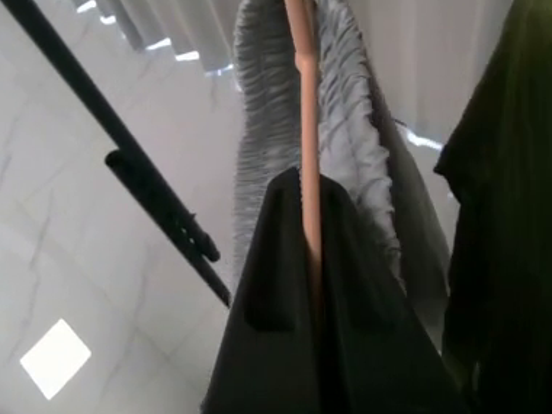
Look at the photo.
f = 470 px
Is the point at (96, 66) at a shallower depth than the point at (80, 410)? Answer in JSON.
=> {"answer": false}
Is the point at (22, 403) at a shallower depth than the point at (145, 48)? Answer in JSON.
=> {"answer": true}
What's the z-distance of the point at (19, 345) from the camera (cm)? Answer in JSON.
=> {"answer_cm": 124.9}
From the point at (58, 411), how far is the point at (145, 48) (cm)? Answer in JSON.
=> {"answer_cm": 130.3}
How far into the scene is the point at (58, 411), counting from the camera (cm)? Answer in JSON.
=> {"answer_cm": 113.5}
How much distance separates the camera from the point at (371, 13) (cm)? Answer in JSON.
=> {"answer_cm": 110.0}
